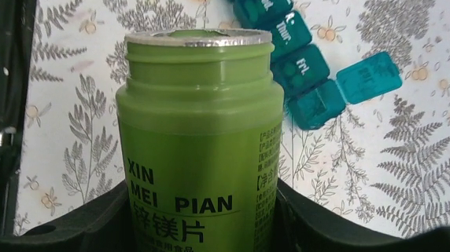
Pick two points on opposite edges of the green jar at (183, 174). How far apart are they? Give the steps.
Actual size ≈ 4.3 cm
Edges: (126, 174), (277, 174)
Size in the image = 277 − 126 = 151 px
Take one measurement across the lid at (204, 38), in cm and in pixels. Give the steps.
Actual size ≈ 3.6 cm
Edges: (125, 38), (271, 38)
Size in the image = 271 − 125 = 146 px
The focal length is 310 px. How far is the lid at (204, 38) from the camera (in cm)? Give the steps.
Depth = focal length × actual size ÷ size in the image = 310 × 3.6 ÷ 146 = 7.6 cm
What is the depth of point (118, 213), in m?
0.093
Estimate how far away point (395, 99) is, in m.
0.269
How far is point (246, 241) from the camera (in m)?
0.088
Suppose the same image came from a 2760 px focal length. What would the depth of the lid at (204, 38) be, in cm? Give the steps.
Depth = focal length × actual size ÷ size in the image = 2760 × 3.6 ÷ 146 = 68.1 cm
